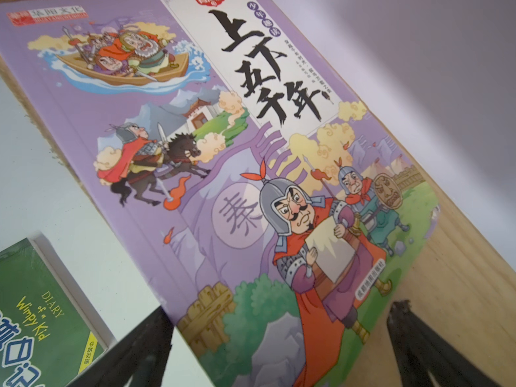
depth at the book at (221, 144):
12.3 cm
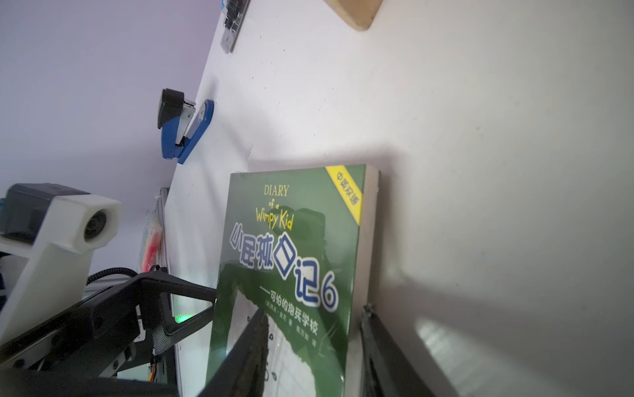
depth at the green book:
11.7 cm
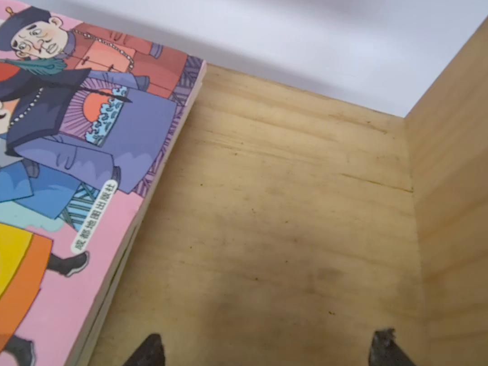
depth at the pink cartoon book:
13.6 cm
